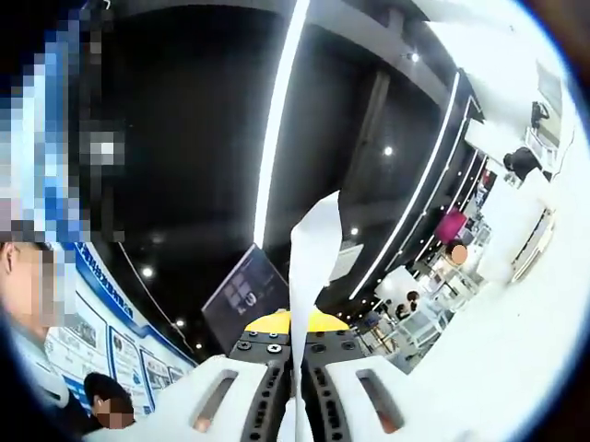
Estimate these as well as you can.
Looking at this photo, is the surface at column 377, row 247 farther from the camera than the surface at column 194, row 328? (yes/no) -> yes
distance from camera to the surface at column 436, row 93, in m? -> 2.25 metres
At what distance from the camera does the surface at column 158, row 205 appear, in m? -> 1.72 metres
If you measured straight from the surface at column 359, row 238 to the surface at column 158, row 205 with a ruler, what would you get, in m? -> 3.35 metres
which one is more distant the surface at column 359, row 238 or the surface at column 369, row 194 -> the surface at column 359, row 238
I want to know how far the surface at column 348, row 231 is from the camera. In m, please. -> 3.38 metres
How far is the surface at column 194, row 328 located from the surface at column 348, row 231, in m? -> 3.65 metres
